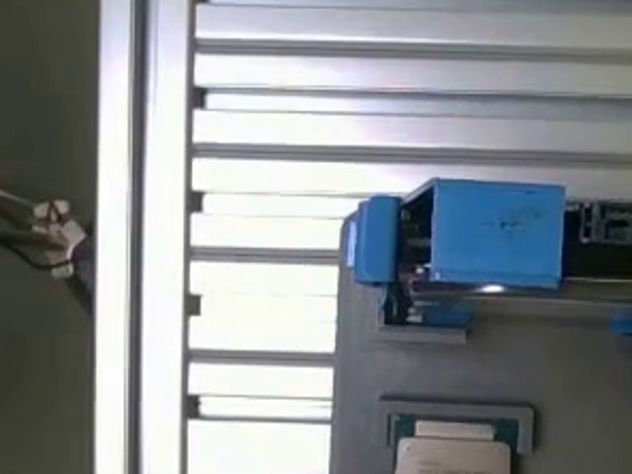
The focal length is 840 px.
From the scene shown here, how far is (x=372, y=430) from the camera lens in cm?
31.3

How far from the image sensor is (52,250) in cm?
77.6

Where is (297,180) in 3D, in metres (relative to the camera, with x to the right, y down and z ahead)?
(-0.006, -0.021, 0.334)

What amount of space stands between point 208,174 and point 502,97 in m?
0.118

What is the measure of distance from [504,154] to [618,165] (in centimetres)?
4.4

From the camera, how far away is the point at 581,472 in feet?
0.993

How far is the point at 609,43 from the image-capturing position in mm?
322

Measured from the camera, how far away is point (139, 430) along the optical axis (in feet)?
1.106

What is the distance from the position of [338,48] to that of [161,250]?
0.105 m

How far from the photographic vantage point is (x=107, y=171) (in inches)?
13.41

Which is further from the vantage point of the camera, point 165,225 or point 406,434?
point 165,225

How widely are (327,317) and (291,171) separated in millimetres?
58

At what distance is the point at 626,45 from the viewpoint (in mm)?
321

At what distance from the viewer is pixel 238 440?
329mm

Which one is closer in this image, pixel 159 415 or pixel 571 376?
pixel 571 376

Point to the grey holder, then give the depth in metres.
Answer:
[620,438], 0.302 metres

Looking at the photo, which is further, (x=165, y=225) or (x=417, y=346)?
(x=165, y=225)

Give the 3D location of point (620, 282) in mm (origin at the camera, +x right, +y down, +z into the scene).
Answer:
(62, 9, 166)
